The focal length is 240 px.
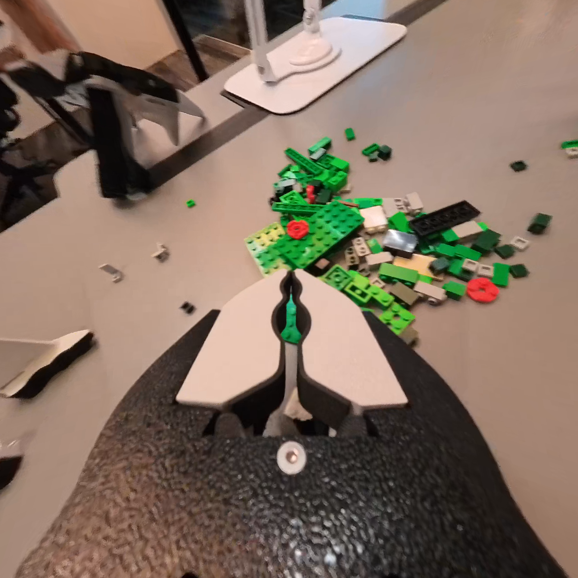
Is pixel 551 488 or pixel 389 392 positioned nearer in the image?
pixel 389 392

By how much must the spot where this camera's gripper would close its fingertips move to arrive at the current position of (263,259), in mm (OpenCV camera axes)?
(-21, -14, 50)

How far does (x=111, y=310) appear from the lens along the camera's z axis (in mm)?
215

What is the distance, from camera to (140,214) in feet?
0.889

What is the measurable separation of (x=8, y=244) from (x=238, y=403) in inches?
19.69

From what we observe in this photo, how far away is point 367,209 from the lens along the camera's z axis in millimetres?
195

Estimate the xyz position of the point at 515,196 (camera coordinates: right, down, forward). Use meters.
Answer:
(0.168, -0.069, 0.180)

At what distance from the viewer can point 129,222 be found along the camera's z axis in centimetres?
26.8

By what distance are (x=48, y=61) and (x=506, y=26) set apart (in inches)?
18.90

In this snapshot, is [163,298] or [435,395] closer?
[435,395]

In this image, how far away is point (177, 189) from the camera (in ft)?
0.910

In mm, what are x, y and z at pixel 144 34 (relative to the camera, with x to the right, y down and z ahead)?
(-1523, -2680, 2554)

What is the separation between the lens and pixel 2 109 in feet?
3.347

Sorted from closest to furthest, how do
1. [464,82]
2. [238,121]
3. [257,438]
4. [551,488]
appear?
[257,438] < [551,488] < [464,82] < [238,121]

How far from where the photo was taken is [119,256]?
0.245 metres

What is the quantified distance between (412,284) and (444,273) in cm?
2.6

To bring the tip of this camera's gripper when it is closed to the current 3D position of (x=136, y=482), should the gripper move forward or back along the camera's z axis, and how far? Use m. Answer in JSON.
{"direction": "back", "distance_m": 0.098}

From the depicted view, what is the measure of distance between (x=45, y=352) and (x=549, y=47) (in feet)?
1.901

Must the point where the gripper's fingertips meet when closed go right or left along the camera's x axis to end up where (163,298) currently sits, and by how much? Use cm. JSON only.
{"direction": "left", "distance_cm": 10.9}

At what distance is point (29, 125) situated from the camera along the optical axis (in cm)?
252.3

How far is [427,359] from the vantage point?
0.144 m

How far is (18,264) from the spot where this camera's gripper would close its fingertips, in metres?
0.408

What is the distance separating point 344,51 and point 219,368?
0.449 m

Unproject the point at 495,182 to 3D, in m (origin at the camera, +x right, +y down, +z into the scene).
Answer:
(0.162, -0.083, 0.190)

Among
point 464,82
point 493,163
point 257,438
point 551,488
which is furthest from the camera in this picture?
point 464,82

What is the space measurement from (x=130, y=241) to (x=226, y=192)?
112 millimetres

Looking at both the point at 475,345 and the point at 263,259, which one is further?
the point at 263,259
